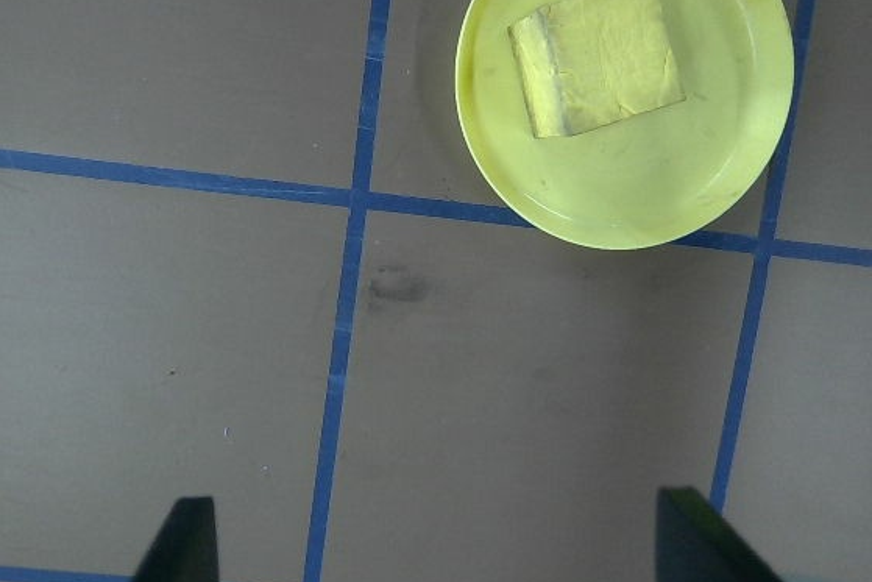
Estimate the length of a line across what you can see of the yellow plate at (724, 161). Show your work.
True span ≈ 18.5 cm
Opposite edges: (454, 73), (793, 73)
Span in pixels = 793 - 454 = 339 px
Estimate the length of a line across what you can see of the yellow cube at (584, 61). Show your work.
True span ≈ 7.2 cm
Opposite edges: (522, 77), (669, 40)
Span in pixels = √((669 - 522)² + (77 - 40)²) = 152 px
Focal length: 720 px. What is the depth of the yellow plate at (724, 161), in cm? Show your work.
Distance from the camera = focal length × true span / span in pixels = 720 × 18.5 / 339 = 39.3 cm
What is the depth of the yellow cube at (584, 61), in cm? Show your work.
Distance from the camera = focal length × true span / span in pixels = 720 × 7.2 / 152 = 34.1 cm
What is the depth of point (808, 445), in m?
0.436
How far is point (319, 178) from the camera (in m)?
0.396
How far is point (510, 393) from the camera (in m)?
0.419
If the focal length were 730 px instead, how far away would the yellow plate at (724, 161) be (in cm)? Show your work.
Distance from the camera = focal length × true span / span in pixels = 730 × 18.5 / 339 = 39.8 cm
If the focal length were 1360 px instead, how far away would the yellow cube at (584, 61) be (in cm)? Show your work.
Distance from the camera = focal length × true span / span in pixels = 1360 × 7.2 / 152 = 64.4 cm
